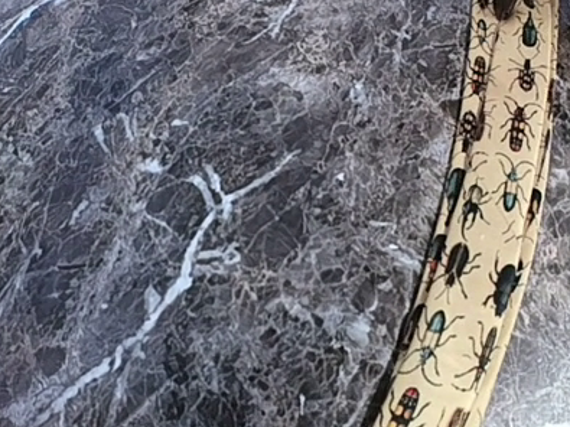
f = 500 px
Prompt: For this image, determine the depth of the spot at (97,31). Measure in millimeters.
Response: 318 millimeters

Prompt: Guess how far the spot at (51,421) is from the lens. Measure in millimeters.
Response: 199 millimeters

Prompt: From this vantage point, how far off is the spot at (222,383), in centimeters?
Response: 20.5 centimeters

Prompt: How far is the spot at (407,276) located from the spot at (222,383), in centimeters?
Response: 9.5 centimeters

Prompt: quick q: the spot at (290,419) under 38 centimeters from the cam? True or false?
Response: True

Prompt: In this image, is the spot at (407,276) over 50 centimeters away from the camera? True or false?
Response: False

